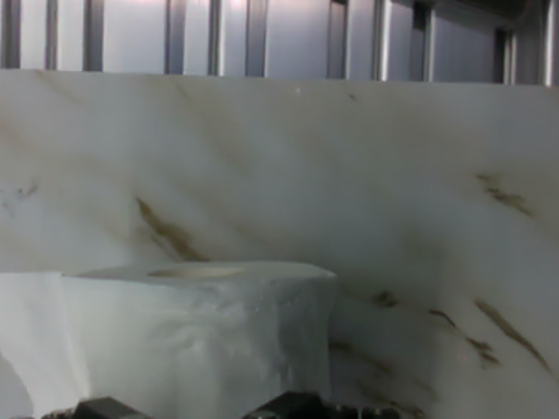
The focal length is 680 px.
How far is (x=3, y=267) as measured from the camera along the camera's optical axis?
32.1 centimetres

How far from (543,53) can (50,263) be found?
26.2 cm

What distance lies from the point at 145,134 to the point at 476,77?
0.541ft

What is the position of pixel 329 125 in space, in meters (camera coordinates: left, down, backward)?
(-0.024, -0.041, -0.337)

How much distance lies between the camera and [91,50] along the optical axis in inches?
12.88

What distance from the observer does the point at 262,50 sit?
0.336 meters

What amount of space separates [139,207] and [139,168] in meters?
0.019

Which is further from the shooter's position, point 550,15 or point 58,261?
point 550,15

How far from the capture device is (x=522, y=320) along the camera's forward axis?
347 mm

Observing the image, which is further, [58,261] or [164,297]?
[58,261]

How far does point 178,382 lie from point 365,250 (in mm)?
163

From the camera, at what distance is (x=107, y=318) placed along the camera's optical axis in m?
0.200

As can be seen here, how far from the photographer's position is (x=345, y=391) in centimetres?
33.8

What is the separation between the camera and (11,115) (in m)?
0.321

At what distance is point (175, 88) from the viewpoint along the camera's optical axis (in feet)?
1.079

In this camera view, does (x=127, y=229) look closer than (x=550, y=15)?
Yes

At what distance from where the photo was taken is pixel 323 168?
33.6 cm

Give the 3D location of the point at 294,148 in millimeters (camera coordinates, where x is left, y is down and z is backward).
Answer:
(-7, -30, -335)

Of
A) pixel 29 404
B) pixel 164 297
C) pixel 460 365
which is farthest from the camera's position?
pixel 460 365

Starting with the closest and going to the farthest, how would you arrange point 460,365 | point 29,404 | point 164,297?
point 164,297, point 29,404, point 460,365

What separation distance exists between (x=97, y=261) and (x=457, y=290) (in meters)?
0.177

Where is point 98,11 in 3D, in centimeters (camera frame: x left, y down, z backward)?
(8.8, -9.7, -32.7)

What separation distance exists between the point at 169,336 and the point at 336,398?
0.535 ft
